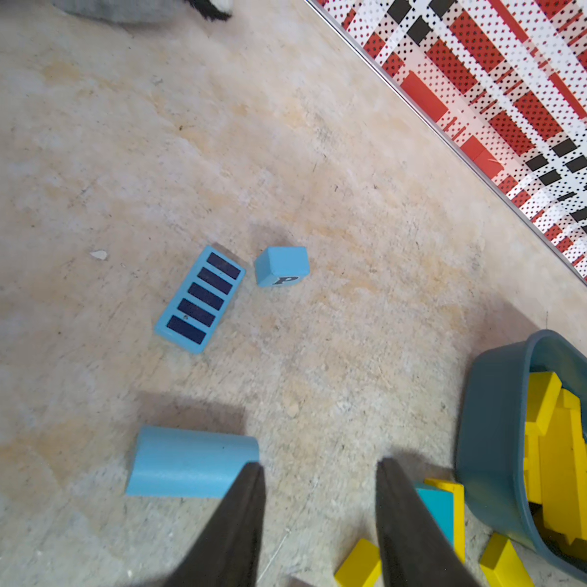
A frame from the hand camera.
Estimate the straight-line distance from the gripper tips to the small yellow block at pixel (501, 563).
about 268 mm
distance gripper fingertips→the blue cube at pixel (282, 265)?
about 137 mm
How long is a straight line from the fingertips to the blue cylinder?
about 95 mm
